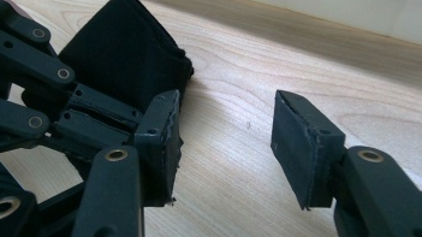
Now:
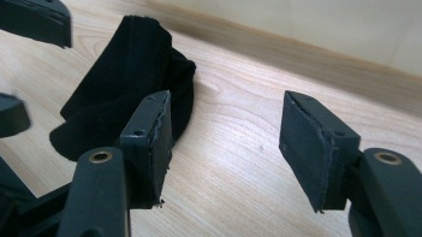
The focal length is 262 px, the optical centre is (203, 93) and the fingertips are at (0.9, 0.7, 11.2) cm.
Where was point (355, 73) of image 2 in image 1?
[352, 45]
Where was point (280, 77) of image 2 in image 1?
[271, 50]
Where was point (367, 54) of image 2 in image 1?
[365, 23]
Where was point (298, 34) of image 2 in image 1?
[292, 3]
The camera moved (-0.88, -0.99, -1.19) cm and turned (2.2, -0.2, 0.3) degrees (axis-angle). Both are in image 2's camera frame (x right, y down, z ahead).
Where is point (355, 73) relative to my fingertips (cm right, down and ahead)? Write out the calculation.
Match in image 1: (352, 45)
Lens distortion: small
Without the rotation = (352, 45) rotated by (-2.2, 0.2, -0.3) degrees = (352, 54)
Parallax in y = 54 - 73 = -19 px
Pixels from centre = 54 - 93 = -39 px
Depth = (focal length * move down - pixels from centre * move ahead) / parallax = (262 * (-0.99) - (-39) * (-1.19)) / (-19) = (-259.38 - 46.41) / (-19) = -305.79 / (-19) = 16.1 cm
Right of the camera = (x - centre x) * depth / focal length = (355 - 203) * 16.1 / 262 = 9.3 cm
Down from the camera = (y - centre y) * depth / focal length = (73 - 93) * 16.1 / 262 = -1.2 cm
From the fingertips = (right, down, depth) - fingertips = (9.3, -1.2, 16.1) - (0.9, 0.7, 11.2) = (8.4, -1.9, 4.9) cm
Would the fingertips close on that exact spot? no
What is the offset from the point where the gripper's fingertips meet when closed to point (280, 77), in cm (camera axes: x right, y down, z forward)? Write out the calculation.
Match in image 1: (271, 50)
Lens distortion: small
Without the rotation = (271, 50) rotated by (-2.2, 0.2, -0.3) degrees = (271, 60)
Parallax in y = 60 - 77 = -17 px
Pixels from centre = 60 - 93 = -33 px
Depth = (focal length * move down - pixels from centre * move ahead) / parallax = (262 * (-0.99) - (-33) * (-1.19)) / (-17) = (-259.38 - 39.27) / (-17) = -298.65 / (-17) = 17.6 cm
Right of the camera = (x - centre x) * depth / focal length = (280 - 203) * 17.6 / 262 = 5.2 cm
Down from the camera = (y - centre y) * depth / focal length = (77 - 93) * 17.6 / 262 = -1.1 cm
From the fingertips = (right, down, depth) - fingertips = (5.2, -1.1, 17.6) - (0.9, 0.7, 11.2) = (4.3, -1.8, 6.4) cm
Would the fingertips close on that exact spot? no
